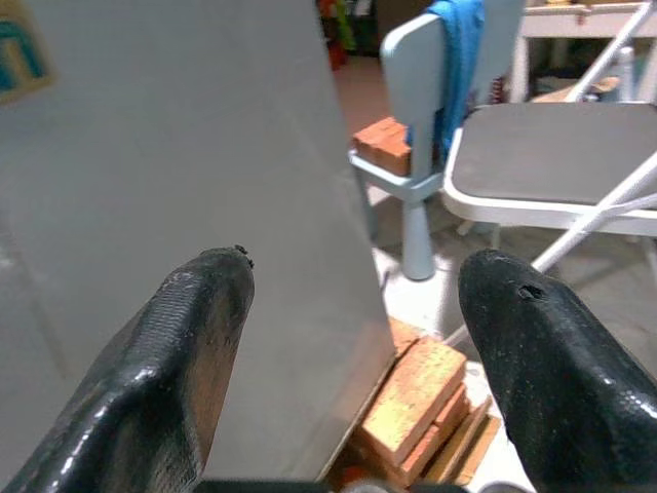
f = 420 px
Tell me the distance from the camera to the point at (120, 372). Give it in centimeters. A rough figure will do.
Roughly 6 centimeters
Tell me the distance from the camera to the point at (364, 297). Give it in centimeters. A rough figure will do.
Roughly 58 centimeters
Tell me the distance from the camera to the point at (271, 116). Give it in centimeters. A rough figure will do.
Roughly 37 centimeters
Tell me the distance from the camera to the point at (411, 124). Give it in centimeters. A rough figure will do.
Roughly 84 centimeters
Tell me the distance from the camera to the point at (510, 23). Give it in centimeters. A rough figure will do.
Roughly 84 centimeters
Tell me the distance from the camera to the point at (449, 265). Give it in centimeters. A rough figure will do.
Roughly 111 centimeters
